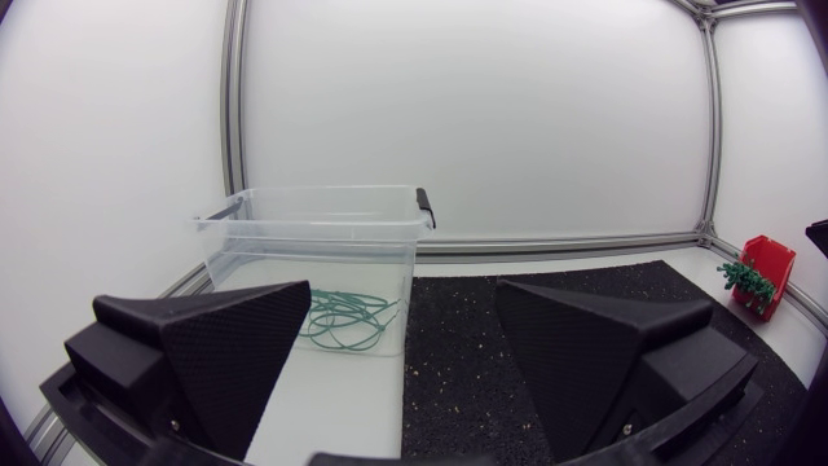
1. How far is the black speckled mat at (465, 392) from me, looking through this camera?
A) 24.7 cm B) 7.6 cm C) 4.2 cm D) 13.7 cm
A
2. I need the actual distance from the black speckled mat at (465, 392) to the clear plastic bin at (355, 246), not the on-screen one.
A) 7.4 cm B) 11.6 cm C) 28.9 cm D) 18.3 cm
D
